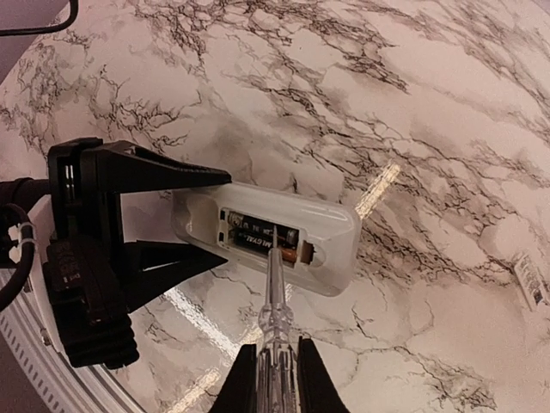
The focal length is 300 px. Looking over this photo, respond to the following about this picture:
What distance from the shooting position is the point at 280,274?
0.12 metres

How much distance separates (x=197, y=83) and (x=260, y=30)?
0.288 feet

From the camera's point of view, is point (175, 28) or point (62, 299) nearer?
point (62, 299)

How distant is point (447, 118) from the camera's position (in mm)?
228

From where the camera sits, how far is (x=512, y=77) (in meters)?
0.23

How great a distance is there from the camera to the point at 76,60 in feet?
1.02

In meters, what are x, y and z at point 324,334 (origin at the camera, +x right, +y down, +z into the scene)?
(0.043, 0.099, 0.210)

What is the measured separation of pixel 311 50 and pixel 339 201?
15.1cm

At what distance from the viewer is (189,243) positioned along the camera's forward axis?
0.20 meters

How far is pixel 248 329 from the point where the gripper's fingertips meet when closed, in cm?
13.4

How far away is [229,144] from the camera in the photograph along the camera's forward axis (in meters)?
0.25

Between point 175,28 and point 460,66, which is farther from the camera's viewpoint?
point 175,28

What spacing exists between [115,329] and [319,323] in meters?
0.17

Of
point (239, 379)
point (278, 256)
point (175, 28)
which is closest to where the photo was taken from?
point (239, 379)

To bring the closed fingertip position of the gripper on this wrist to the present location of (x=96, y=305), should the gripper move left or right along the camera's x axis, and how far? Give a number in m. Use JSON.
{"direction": "left", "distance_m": 0.053}

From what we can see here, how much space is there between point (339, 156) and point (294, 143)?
39 millimetres

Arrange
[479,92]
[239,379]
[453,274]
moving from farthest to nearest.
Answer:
1. [479,92]
2. [453,274]
3. [239,379]

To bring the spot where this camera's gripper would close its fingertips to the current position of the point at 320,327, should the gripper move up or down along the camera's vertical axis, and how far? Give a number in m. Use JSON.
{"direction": "down", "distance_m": 0.043}

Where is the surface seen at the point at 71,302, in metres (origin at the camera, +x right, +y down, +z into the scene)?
(-0.062, 0.031, 0.076)

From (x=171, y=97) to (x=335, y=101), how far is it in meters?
0.16

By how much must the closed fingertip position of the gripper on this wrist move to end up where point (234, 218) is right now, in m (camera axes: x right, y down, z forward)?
(-0.022, -0.043, 0.076)

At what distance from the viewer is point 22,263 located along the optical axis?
7.2cm

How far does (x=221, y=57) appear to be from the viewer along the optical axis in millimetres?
272

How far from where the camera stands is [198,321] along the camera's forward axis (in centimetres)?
22.5

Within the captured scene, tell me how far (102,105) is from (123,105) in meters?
0.03

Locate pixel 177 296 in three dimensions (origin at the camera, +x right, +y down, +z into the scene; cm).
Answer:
(-7.6, 7.6, 23.2)

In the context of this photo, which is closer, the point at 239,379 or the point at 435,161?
the point at 239,379
